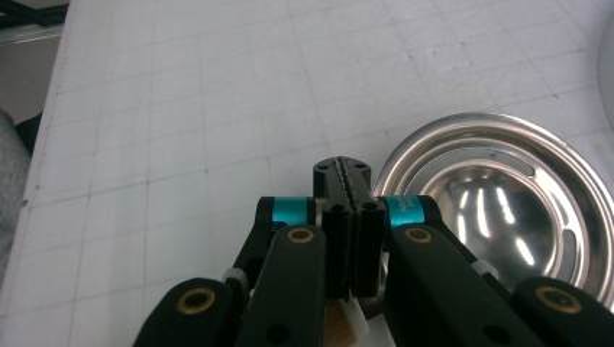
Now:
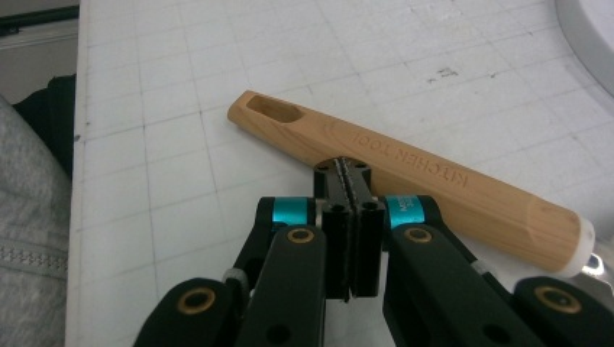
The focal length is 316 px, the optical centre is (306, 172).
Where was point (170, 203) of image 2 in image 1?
[97, 294]
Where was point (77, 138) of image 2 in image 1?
[24, 203]
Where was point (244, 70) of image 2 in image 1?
[203, 131]
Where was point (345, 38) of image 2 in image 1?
[322, 94]
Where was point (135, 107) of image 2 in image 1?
[86, 171]
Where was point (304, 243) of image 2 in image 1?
on the gripper
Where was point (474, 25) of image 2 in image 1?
[483, 81]
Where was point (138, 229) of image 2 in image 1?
[59, 323]
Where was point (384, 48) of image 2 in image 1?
[365, 110]
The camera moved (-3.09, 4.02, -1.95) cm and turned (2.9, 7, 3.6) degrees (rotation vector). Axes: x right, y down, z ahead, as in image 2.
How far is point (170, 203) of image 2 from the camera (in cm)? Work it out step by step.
In image 1: (97, 294)
Lens distortion: small
Without the rotation = (97, 294) rotated by (-2.9, -7, -3.6) degrees = (40, 342)
Disparity in y = 342 − 203 = 139 px
Pixels from centre = 342 − 172 = 170 px
Depth = (focal length × move down − pixels from centre × move ahead) / disparity = (316 × 4.02 − 170 × (-1.95)) / 139 = (1270.32 − (-331.5)) / 139 = 1601.82 / 139 = 11.5 cm
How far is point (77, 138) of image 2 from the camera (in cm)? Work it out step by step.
In image 1: (24, 203)
Lens distortion: small
Without the rotation = (24, 203) rotated by (-2.9, -7, -3.6) degrees = (-54, 246)
Disparity in x = -54 − 77 = -131 px
Pixels from centre = -54 − 306 = -360 px
Depth = (focal length × move right − pixels from centre × move ahead) / disparity = (316 × (-3.09) − (-360) × (-1.95)) / (-131) = (-976.44 − 702) / (-131) = -1678.44 / (-131) = 12.8 cm
